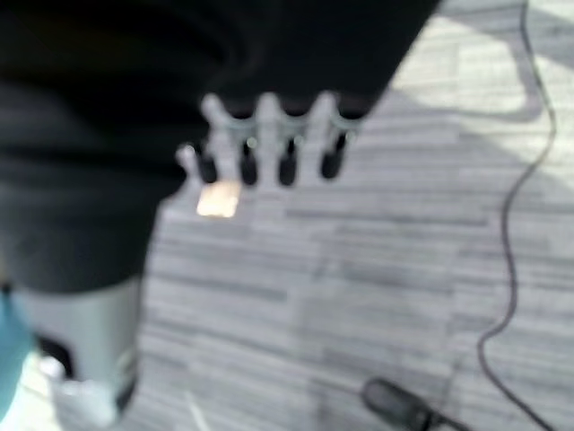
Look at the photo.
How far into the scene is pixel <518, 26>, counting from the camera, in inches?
Roughly 22.7 in
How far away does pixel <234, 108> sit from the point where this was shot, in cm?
Roughly 12.2 cm
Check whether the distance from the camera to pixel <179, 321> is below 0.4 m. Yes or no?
No
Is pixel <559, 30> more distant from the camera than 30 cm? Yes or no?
Yes
